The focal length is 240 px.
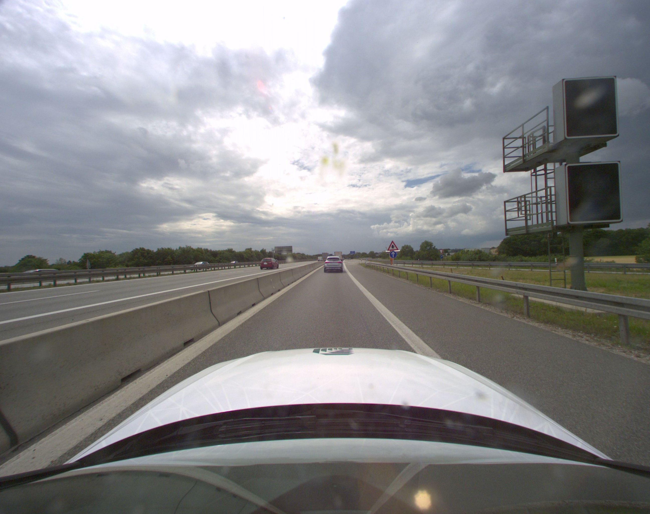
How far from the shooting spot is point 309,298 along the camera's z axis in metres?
9.04

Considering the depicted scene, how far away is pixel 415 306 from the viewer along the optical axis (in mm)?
7236

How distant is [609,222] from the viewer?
6699 millimetres

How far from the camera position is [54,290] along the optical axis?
12.6 m

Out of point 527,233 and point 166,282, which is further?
point 166,282

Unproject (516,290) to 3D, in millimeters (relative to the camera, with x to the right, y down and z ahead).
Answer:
(4846, 898, 6300)

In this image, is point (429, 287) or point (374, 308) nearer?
point (374, 308)

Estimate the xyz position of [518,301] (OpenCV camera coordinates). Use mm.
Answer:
(6166, 1489, 7941)

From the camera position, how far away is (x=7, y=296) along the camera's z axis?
10.8 metres

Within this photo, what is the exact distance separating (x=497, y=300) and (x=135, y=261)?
93368 mm

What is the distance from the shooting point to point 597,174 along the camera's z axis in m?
6.49

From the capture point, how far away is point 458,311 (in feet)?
21.6

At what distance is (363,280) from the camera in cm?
1535

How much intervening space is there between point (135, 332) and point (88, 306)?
23.2ft

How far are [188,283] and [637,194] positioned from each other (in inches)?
766

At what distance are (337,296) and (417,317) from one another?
3.86m

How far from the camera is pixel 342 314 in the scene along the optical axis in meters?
6.26

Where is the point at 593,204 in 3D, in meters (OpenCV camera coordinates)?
(7.20, -1.36, 6.62)

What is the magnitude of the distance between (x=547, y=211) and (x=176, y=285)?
17.0 metres

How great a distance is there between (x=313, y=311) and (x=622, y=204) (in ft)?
28.2

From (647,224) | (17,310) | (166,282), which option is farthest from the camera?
(647,224)

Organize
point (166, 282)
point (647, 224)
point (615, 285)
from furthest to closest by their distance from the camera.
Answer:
point (647, 224) > point (166, 282) > point (615, 285)

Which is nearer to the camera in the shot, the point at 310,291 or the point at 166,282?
the point at 310,291
